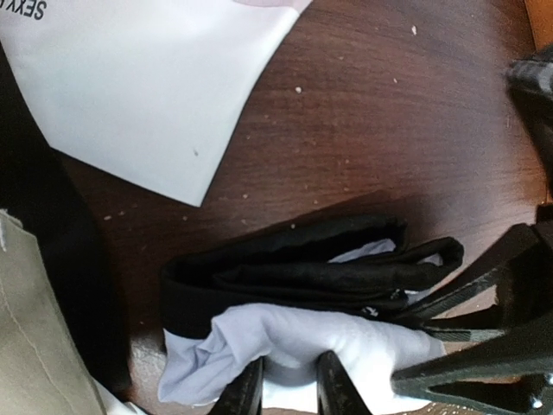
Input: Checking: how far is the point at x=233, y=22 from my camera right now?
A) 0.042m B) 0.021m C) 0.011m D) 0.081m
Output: D
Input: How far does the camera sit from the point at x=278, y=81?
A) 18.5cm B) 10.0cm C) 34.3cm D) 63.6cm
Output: B
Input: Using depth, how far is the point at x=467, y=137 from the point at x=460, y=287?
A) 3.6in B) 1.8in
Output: A
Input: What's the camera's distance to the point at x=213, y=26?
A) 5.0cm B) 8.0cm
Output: B
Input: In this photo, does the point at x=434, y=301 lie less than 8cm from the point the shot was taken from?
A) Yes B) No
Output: B
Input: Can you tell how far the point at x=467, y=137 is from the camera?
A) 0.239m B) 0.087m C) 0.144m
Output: C
